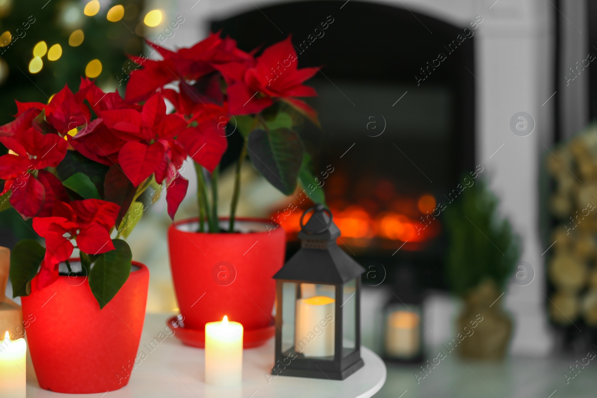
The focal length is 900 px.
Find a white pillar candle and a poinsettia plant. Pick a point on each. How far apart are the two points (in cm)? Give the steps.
White pillar candle: at (224, 353), depth ≈ 114.8 cm
Poinsettia plant: at (224, 108), depth ≈ 120.6 cm
Gap in the image plane ≈ 31.7 cm
Depth gap = 120.6 − 114.8 = 5.8 cm
Total distance = √(gap in the image plane² + depth gap²) = √(31.7² + 5.8²) = 32.2 cm
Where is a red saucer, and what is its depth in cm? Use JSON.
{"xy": [200, 334], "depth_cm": 129.7}
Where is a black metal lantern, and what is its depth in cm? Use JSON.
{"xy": [318, 305], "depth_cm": 121.4}
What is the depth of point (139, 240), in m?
1.675
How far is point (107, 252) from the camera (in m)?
1.097
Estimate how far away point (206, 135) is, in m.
1.125
